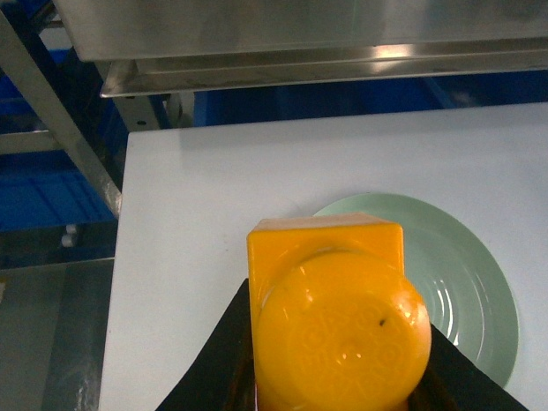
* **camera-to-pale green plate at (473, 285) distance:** 28 cm.
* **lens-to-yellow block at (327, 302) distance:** 6 cm.
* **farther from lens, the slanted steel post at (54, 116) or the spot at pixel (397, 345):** The slanted steel post at (54, 116).
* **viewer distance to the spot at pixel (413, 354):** 6 cm.
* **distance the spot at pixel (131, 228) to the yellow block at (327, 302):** 29 cm.
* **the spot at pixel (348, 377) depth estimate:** 6 cm.
